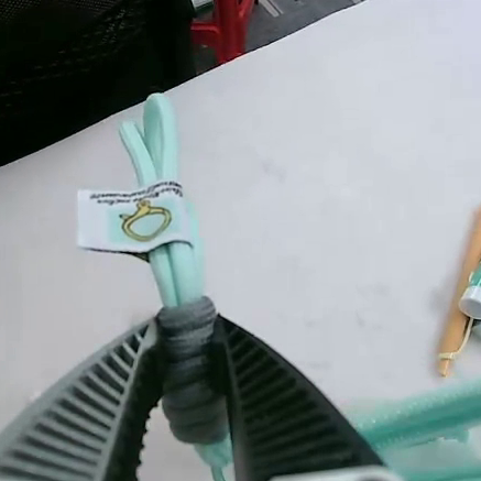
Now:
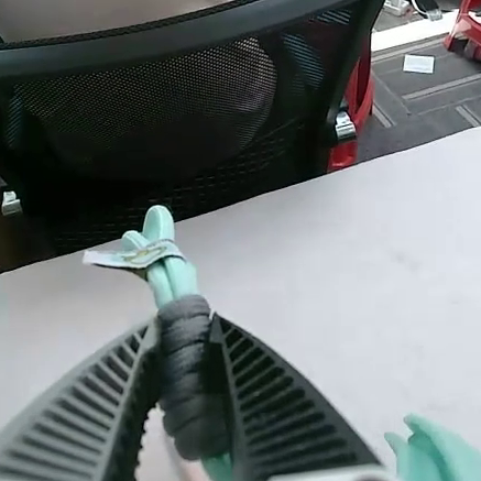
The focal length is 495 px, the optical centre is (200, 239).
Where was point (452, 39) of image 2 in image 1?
out of view
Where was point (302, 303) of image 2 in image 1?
hidden
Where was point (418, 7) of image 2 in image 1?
out of view
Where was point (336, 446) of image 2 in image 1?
on the gripper
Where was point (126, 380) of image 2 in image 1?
on the gripper
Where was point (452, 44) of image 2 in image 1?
out of view
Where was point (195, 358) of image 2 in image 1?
moved
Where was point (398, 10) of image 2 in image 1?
out of view
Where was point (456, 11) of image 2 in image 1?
out of view
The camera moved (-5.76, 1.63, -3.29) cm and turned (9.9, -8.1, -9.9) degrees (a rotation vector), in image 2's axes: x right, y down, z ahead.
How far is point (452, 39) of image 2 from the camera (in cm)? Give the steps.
Same point in image 1: out of view, so can't triangulate
Depth by eye: about 174.4 cm
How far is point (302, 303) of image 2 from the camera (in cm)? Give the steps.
Same point in image 1: hidden, so can't triangulate
Depth by eye: about 40.7 cm
